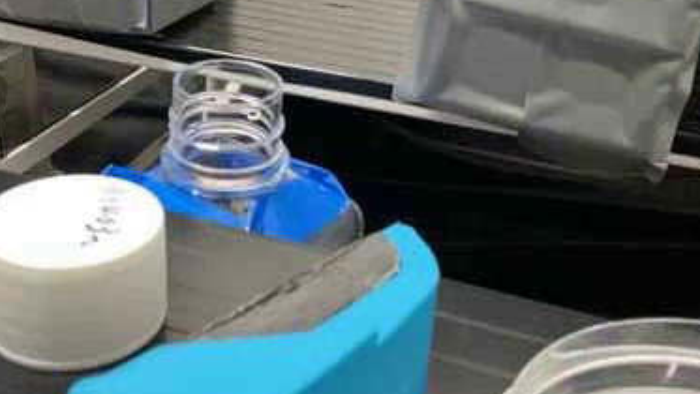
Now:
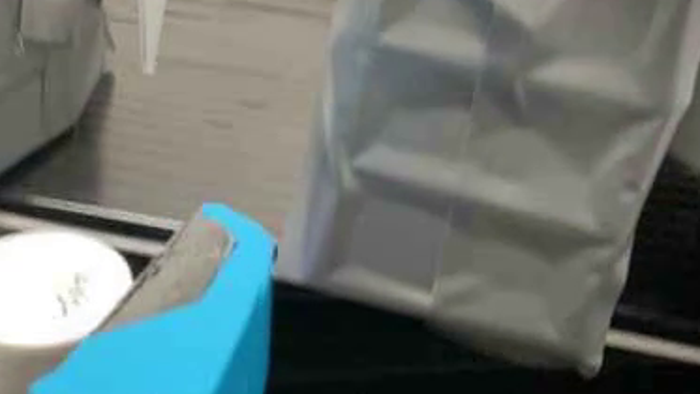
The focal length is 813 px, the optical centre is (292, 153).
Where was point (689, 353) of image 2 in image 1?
out of view
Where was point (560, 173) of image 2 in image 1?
out of view
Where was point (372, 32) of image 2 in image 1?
out of view
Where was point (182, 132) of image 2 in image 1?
[306, 9]
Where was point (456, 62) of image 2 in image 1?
out of view
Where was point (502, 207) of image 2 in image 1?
[586, 29]
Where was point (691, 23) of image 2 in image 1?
out of view
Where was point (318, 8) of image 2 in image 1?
out of view
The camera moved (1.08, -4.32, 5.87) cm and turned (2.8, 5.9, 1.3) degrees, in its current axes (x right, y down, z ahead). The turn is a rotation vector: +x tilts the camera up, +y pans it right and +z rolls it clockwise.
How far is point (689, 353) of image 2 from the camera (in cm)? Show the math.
In image 1: out of view, so can't triangulate
Estimated depth ~ 25.2 cm
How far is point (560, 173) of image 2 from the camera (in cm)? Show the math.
In image 1: out of view, so can't triangulate
Estimated depth ~ 20.9 cm
